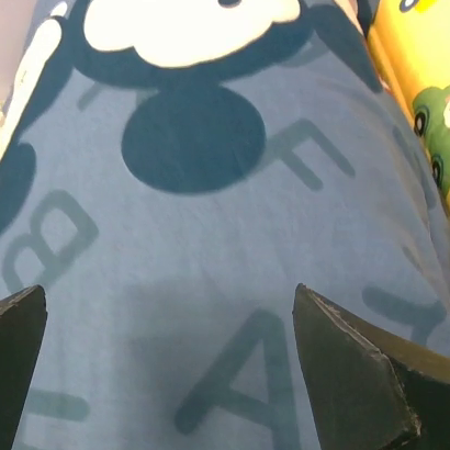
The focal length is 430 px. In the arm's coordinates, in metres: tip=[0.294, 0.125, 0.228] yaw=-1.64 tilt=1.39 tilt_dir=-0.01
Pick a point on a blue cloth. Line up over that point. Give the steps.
Blue cloth: at (177, 187)
Spot straight below the gripper: (197, 327)
Gap right in the image ≈ -0.006 m
Gap up in the image ≈ 0.066 m
Image right, in the arm's axes = (cos(yaw), sin(yaw)) = (cos(-1.64), sin(-1.64)) = (-0.069, -0.998)
Image up, in the arm's axes = (-sin(yaw), cos(yaw)) = (0.998, -0.069)
Move = gap right × image right + gap up × image up = -0.006 × (-0.069, -0.998) + 0.066 × (0.998, -0.069) = (0.066, 0.001) m
New position = tip + move = (0.294, 0.125) + (0.066, 0.001) = (0.360, 0.126) m
Distance to move = √(0.066² + 0.001²) = 0.066 m
Lined up to begin with (within 0.02 m)? 0.066 ≥ 0.02, so no
